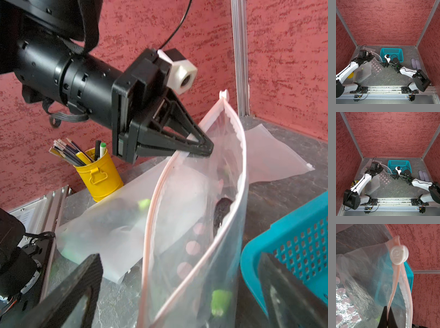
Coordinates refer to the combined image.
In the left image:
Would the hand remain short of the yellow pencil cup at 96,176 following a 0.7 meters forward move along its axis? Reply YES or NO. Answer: NO
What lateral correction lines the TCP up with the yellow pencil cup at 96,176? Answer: 0.214 meters to the left
